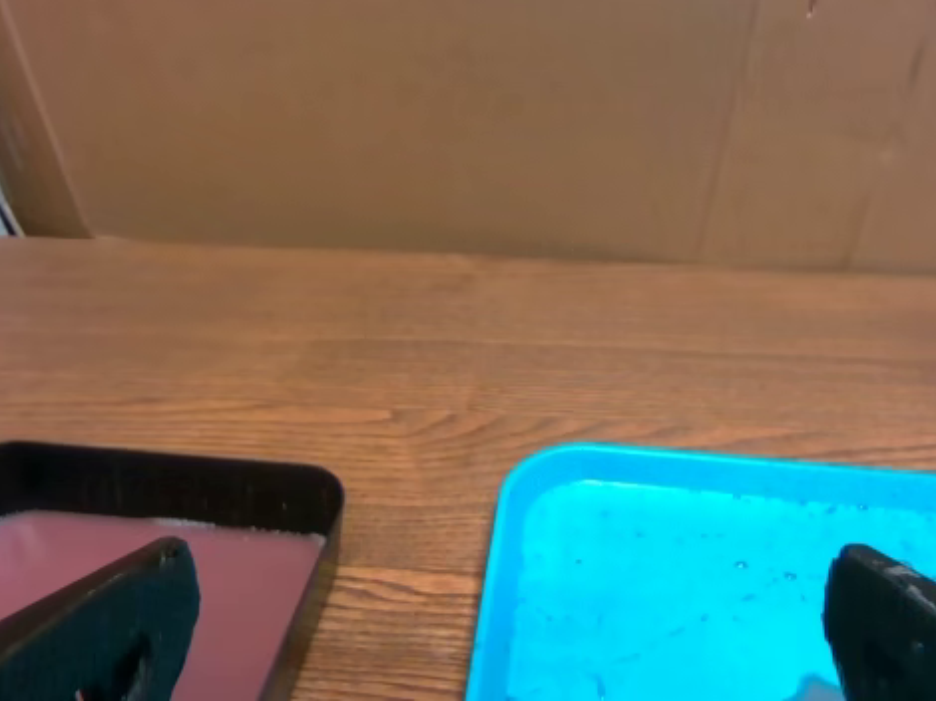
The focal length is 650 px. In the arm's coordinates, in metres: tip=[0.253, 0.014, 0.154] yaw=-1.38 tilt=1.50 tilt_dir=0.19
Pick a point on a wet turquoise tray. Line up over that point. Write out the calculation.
Wet turquoise tray: pixel (662, 552)
Where the gripper would land: below the image
Gap right in the image ≈ 0.080 m
Gap up in the image ≈ 0.152 m
Image right, in the arm's axes = (cos(yaw), sin(yaw)) = (cos(-1.38), sin(-1.38)) = (0.190, -0.982)
Image up, in the arm's axes = (-sin(yaw), cos(yaw)) = (0.982, 0.190)
Move = gap right × image right + gap up × image up = 0.080 × (0.190, -0.982) + 0.152 × (0.982, 0.190) = (0.164, -0.050) m
New position = tip + move = (0.253, 0.014) + (0.164, -0.050) = (0.417, -0.036) m
Length of the move = √(0.164² + (-0.050)²) = 0.171 m
Already lined up (within 0.02 m)? 0.171 ≥ 0.02, so no
